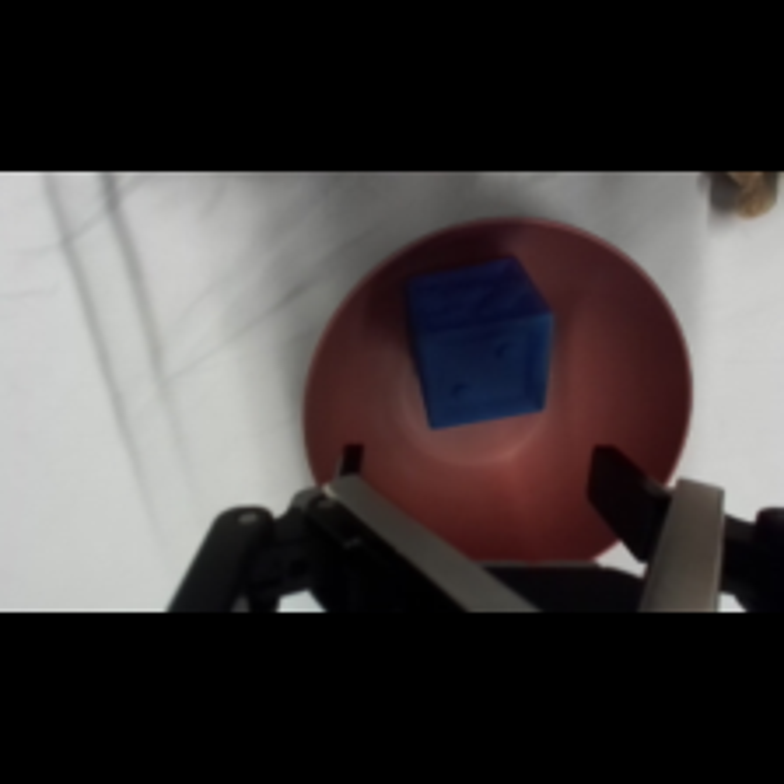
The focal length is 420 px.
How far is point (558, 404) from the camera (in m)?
0.247
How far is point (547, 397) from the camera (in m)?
0.247
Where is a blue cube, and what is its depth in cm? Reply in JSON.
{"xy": [481, 337], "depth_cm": 17.1}
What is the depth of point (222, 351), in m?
0.241
